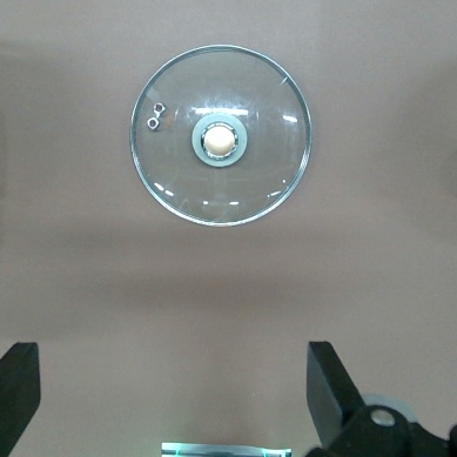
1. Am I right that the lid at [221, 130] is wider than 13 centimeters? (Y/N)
Y.
